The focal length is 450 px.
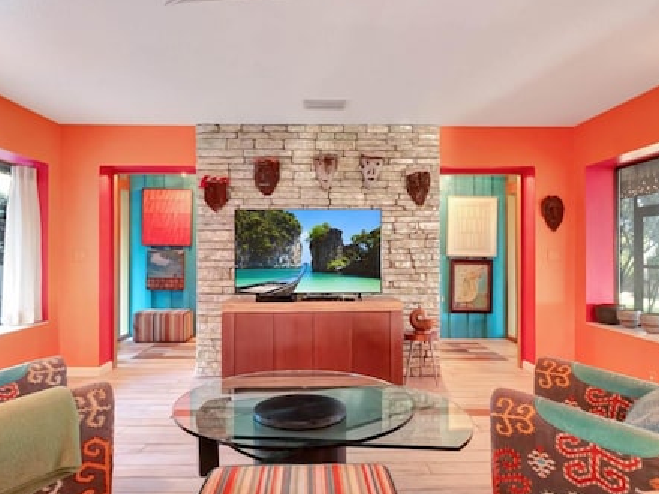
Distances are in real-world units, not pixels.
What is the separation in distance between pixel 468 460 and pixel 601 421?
136cm

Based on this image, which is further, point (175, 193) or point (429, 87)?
point (175, 193)

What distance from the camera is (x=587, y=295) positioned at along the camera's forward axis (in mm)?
4536

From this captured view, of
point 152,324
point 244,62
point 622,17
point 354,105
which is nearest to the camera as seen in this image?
point 622,17

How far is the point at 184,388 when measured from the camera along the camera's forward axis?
4.15 metres

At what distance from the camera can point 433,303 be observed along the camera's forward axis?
15.4 ft

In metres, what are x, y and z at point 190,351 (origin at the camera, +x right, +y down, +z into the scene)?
(-1.76, 1.32, 5.65)

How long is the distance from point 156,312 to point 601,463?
18.6ft

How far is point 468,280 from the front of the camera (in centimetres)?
633

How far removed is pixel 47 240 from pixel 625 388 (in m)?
4.87

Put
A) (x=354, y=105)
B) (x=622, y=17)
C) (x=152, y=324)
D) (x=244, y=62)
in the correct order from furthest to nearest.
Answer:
(x=152, y=324), (x=354, y=105), (x=244, y=62), (x=622, y=17)

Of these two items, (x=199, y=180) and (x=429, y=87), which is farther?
(x=199, y=180)

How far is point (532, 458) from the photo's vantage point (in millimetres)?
1655

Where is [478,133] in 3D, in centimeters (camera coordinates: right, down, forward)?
(158, -120, 476)

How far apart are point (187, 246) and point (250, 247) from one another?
2.25 meters

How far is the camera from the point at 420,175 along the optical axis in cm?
462

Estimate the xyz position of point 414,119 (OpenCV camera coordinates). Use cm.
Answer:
(84, -128, 447)

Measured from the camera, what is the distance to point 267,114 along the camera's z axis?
4.29 metres

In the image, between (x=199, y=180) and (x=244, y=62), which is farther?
(x=199, y=180)

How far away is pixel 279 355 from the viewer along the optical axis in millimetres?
4032

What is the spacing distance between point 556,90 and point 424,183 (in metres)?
1.44

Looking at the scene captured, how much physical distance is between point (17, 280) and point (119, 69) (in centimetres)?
237

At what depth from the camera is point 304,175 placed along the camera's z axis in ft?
15.2
